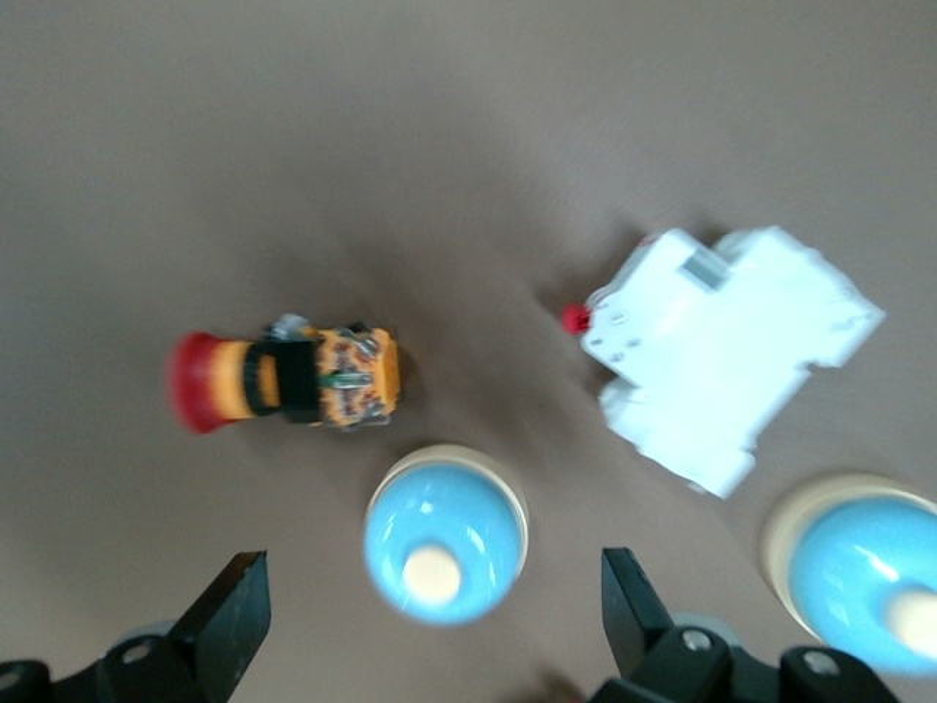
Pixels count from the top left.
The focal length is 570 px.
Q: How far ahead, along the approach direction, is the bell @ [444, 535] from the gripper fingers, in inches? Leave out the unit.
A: 1.1
